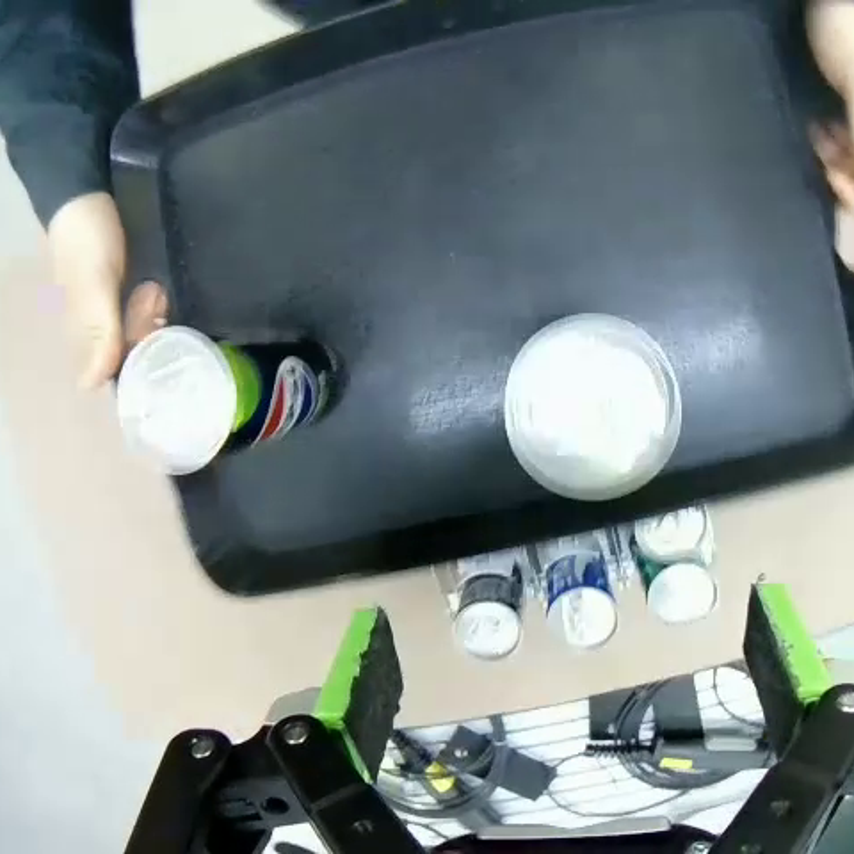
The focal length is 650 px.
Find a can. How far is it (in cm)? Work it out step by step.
Pixel: (579, 586)
Opposite edges: (549, 597), (613, 594)
Size in pixels = sqrt((613 - 549)^2 + (597 - 594)^2) = 64 px
Physical size ≈ 4.5 cm
Depth = focal length * physical size / size in pixels = 650 * 4.5 / 64 = 45.7 cm
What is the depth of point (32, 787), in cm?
133.5
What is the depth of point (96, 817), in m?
1.34
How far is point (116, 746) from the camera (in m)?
1.25
